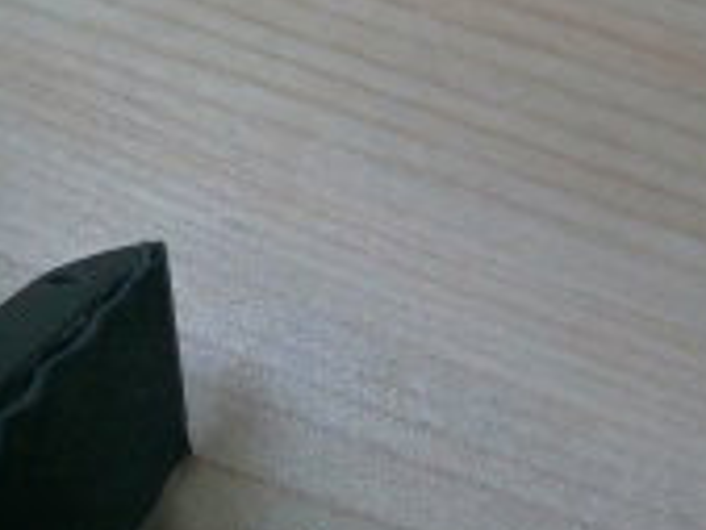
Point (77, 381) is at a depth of 7.4cm.
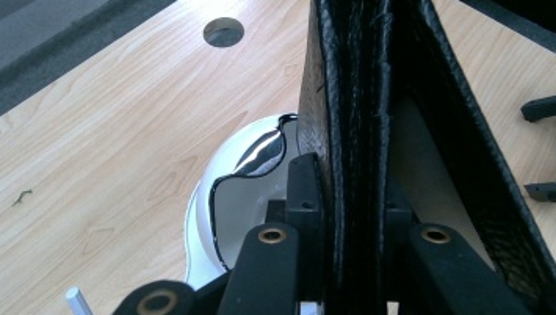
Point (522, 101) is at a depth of 36.4cm.
